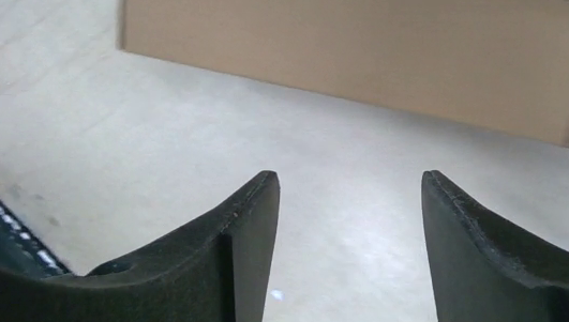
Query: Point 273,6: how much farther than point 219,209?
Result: 57 millimetres
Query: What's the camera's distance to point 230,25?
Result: 178 millimetres
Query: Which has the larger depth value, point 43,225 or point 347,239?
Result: Point 43,225
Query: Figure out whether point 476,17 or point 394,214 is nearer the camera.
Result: Point 476,17
